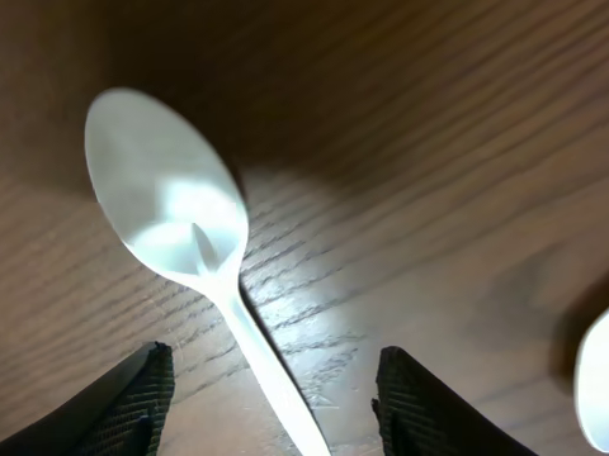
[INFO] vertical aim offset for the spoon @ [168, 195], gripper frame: Up by 0.030 meters.
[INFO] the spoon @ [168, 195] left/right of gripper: Left.
